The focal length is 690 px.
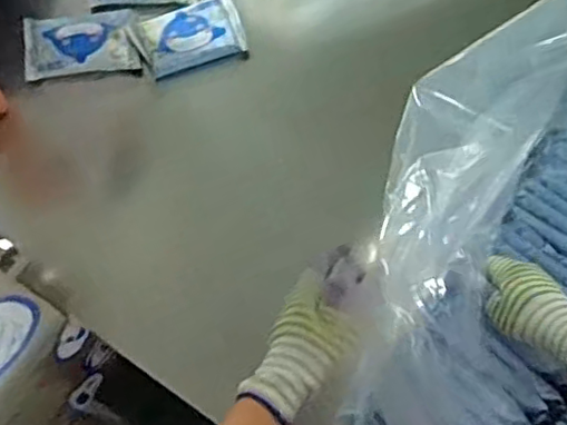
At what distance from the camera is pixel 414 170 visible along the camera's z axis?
0.622m

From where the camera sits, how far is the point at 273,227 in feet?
4.641

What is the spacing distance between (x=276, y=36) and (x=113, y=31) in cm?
37.5

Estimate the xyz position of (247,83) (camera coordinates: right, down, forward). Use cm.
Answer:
(-6.4, -23.5, 129.6)

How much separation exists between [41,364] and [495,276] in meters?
0.482

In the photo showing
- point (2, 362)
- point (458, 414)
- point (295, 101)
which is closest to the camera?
point (458, 414)

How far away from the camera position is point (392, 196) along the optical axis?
24.86 inches

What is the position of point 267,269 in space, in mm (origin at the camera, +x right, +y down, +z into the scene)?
(-31, 123, 1453)

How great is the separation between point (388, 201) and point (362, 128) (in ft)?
2.061

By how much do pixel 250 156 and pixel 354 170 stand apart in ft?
0.706

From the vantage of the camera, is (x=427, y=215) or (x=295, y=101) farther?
(x=295, y=101)

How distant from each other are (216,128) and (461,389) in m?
0.876

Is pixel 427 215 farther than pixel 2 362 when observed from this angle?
No

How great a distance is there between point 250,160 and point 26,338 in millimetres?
732

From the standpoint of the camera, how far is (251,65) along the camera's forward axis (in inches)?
50.29

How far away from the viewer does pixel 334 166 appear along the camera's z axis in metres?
1.311

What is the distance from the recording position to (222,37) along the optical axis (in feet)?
2.947

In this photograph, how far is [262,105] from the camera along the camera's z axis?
1.307m

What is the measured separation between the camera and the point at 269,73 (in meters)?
1.267

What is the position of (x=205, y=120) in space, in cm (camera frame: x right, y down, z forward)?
(-14.9, -17.5, 135.6)

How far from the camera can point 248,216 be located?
142.3 centimetres

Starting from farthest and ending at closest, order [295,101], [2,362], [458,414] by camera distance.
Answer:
[295,101]
[2,362]
[458,414]
